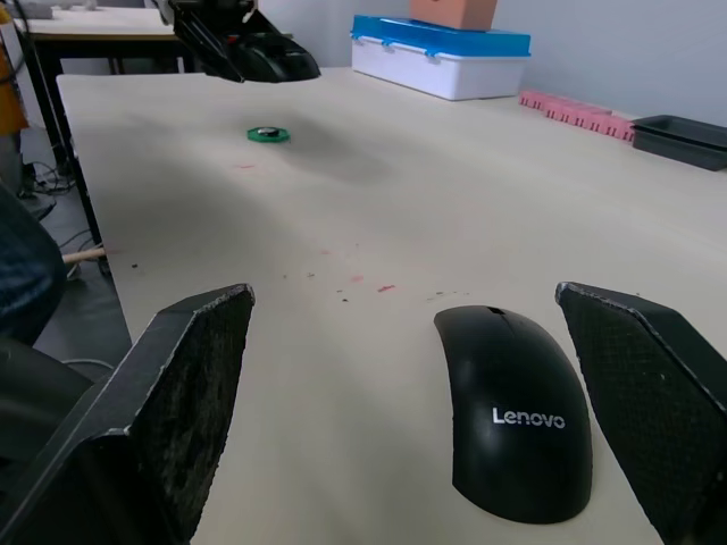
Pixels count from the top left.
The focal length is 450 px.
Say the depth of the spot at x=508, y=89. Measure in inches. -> 30.8 in
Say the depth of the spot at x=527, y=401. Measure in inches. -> 6.6 in
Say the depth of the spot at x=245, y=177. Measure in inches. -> 15.2 in
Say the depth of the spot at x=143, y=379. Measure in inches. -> 2.3 in
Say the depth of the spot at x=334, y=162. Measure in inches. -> 17.1 in
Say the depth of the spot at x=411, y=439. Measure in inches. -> 6.7 in
